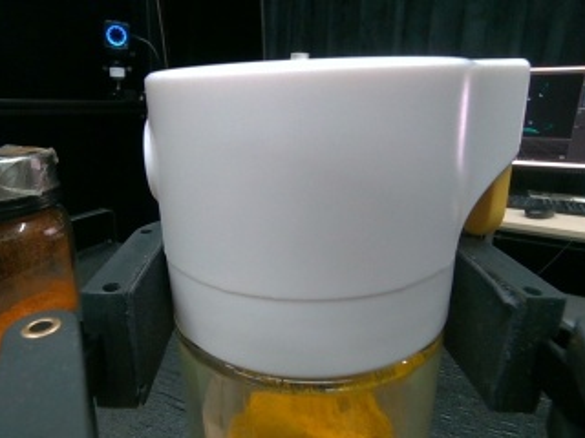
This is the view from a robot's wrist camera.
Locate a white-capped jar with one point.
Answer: 309,227
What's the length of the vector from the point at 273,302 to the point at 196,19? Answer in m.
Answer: 1.327
